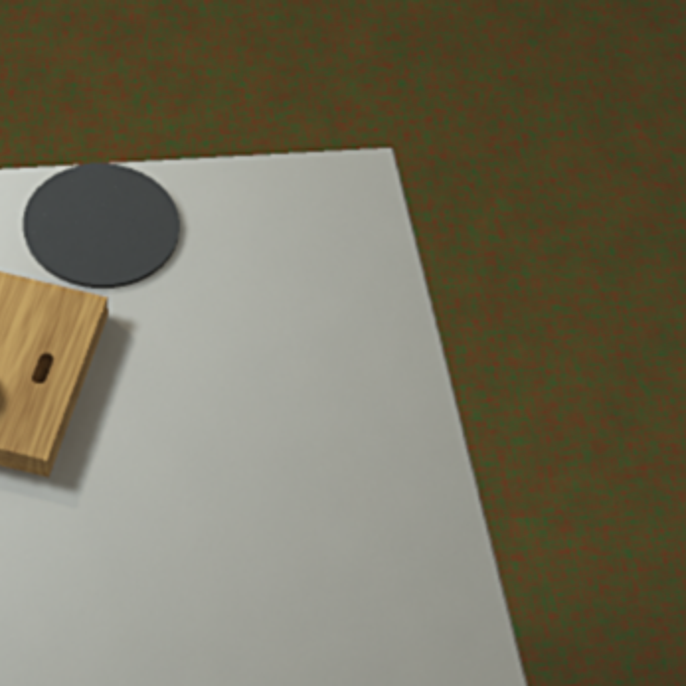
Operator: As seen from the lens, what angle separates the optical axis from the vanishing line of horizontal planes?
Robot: 54 deg
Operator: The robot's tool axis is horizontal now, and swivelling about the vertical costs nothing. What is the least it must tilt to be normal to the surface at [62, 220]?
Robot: 90 deg
